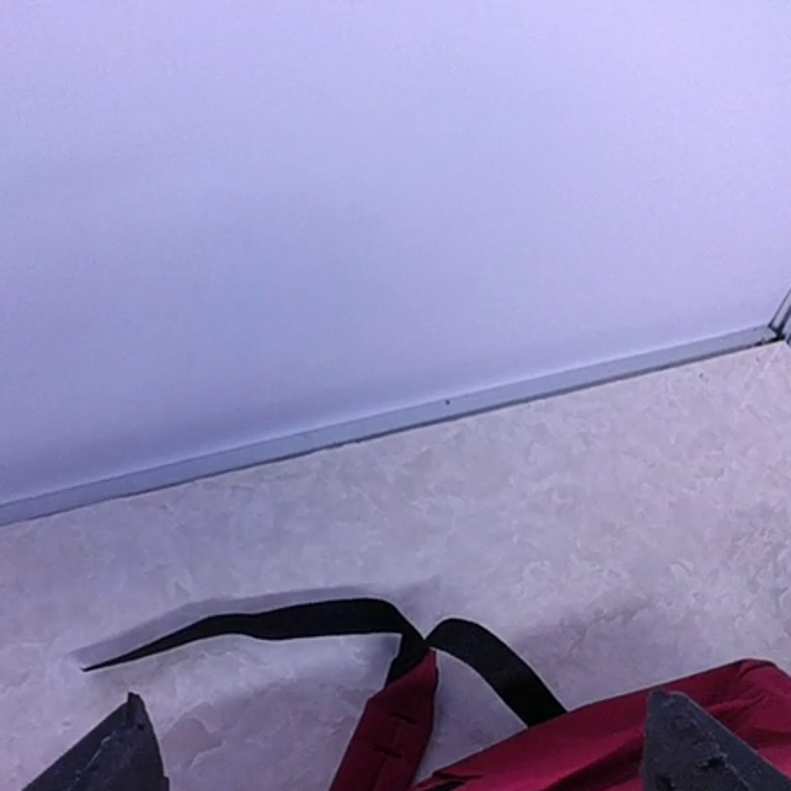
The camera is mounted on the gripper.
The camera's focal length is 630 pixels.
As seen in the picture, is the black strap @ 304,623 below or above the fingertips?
above
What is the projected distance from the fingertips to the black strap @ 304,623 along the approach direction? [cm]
23.7 cm
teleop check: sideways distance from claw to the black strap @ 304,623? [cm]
left 5.9 cm
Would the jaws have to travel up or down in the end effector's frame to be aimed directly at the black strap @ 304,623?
down
